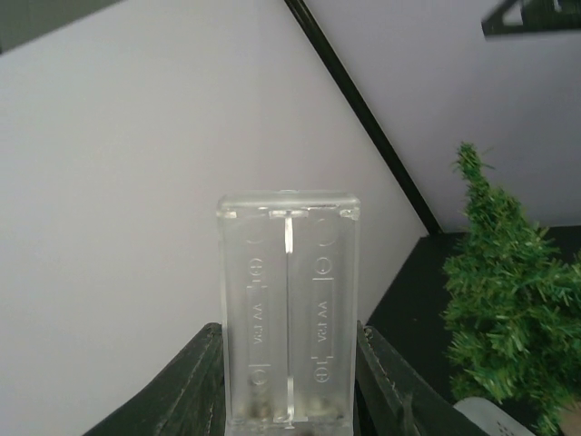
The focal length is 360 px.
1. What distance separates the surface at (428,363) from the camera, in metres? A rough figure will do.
0.75 m
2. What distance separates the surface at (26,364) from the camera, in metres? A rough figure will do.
0.56 m
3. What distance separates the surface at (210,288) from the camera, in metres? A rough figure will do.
0.74 m
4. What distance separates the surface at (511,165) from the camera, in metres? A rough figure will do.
0.86 m
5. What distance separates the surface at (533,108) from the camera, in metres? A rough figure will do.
0.75 m
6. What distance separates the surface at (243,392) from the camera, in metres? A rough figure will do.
0.09 m
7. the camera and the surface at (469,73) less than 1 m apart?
yes
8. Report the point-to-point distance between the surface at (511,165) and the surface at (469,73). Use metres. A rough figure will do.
0.25 m
